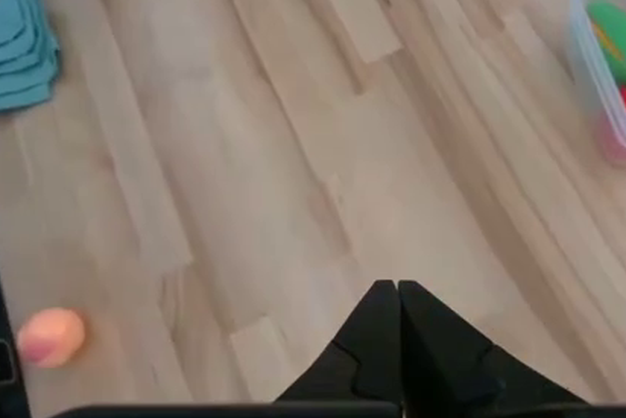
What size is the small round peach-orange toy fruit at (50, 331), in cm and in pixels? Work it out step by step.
True size ≈ 5.0 cm
Edges: (50, 309), (50, 367)
Size in the image = 367 - 309 = 58 px
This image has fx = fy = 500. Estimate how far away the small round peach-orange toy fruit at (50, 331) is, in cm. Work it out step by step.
Depth = focal length · true size / size in the image = 500 · 5.0 / 58 = 43.1 cm
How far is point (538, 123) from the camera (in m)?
0.459
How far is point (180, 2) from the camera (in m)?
0.556
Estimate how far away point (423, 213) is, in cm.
45.2
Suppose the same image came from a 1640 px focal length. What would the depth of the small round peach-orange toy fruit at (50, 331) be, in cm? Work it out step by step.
Depth = focal length · true size / size in the image = 1640 · 5.0 / 58 = 141.4 cm
